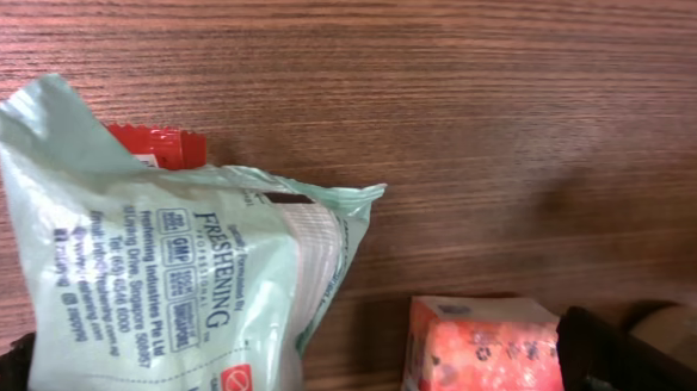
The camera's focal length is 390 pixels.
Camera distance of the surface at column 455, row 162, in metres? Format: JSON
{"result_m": 0.143}
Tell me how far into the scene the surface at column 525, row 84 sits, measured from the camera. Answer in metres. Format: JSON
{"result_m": 0.143}
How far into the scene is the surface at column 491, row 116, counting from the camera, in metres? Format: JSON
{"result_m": 0.142}
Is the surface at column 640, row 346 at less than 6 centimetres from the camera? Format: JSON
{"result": false}
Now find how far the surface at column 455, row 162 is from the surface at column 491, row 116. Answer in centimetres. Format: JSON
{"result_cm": 2.2}
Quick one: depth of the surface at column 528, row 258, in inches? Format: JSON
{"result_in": 6.0}
